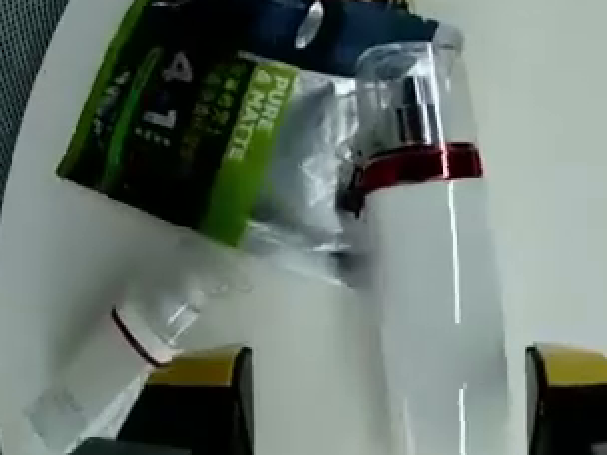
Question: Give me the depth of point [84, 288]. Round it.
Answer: Roughly 17 centimeters

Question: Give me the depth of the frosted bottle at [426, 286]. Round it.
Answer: Roughly 12 centimeters

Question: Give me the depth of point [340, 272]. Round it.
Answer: Roughly 16 centimeters

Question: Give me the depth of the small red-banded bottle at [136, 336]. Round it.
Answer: Roughly 14 centimeters

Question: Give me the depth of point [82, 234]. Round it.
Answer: Roughly 17 centimeters

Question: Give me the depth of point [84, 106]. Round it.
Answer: Roughly 18 centimeters

